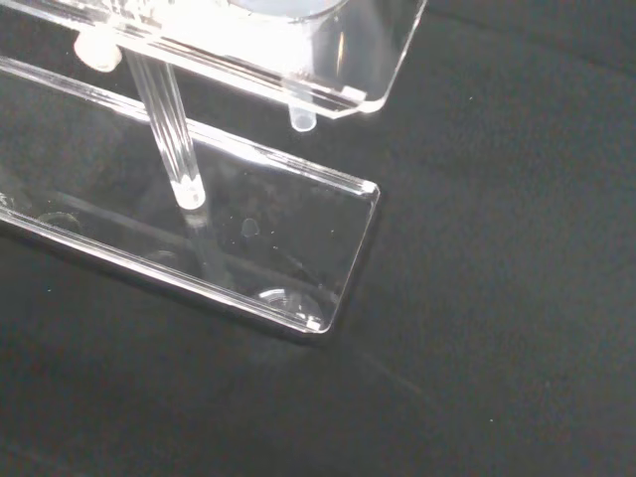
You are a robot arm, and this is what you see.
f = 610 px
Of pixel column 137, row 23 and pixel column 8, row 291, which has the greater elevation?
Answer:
Pixel column 137, row 23
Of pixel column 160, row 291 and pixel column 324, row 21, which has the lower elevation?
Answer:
Pixel column 160, row 291
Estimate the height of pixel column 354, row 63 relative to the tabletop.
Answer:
Roughly 18.4 centimeters
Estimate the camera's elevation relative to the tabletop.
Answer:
Roughly 31.1 centimeters
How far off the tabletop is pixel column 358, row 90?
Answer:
Roughly 18.4 centimeters
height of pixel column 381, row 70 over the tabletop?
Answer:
Roughly 18.4 centimeters
